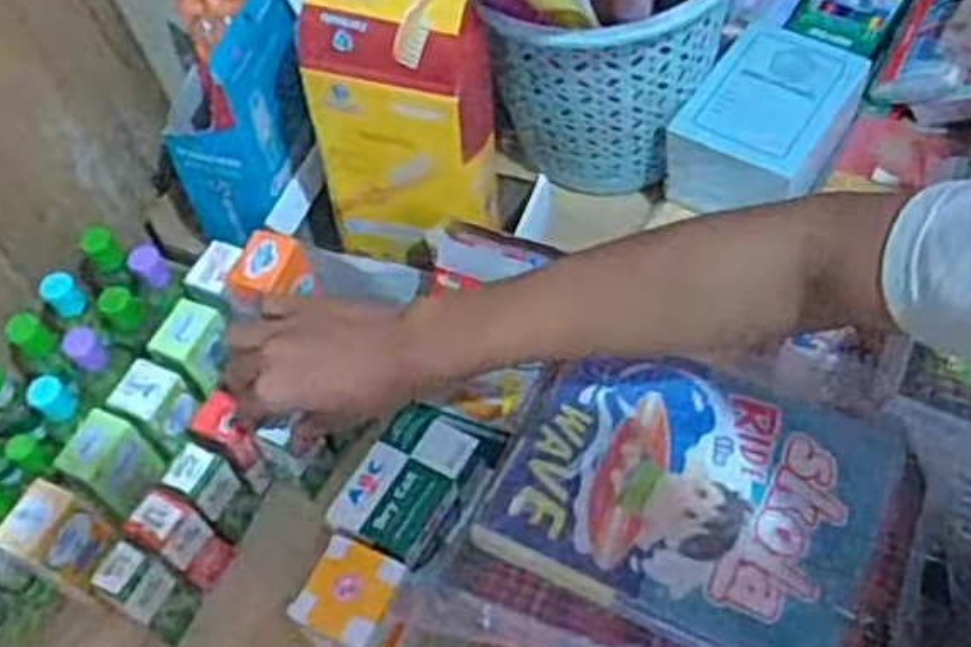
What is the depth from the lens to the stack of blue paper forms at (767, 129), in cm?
84.2
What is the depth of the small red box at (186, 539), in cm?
68.5
